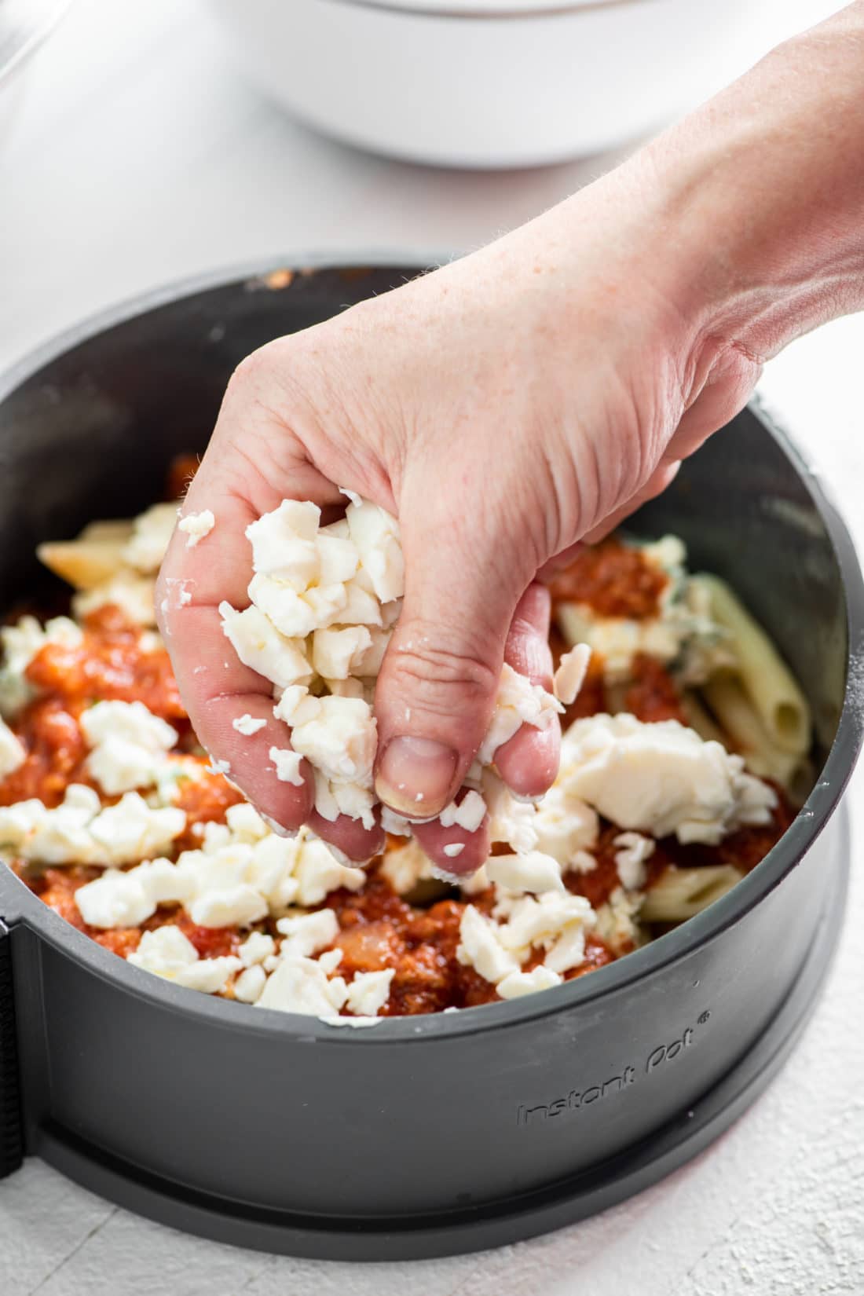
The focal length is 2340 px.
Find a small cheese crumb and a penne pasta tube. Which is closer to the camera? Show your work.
Small cheese crumb: at (525, 873), depth ≈ 46.1 cm
Penne pasta tube: at (762, 670), depth ≈ 52.9 cm
Comparison: 46.1 < 52.9
Answer: small cheese crumb
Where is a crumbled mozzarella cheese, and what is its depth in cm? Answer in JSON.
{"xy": [660, 777], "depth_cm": 48.4}
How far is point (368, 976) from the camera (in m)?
0.448
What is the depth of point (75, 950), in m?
0.411
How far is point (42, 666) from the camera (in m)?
0.517
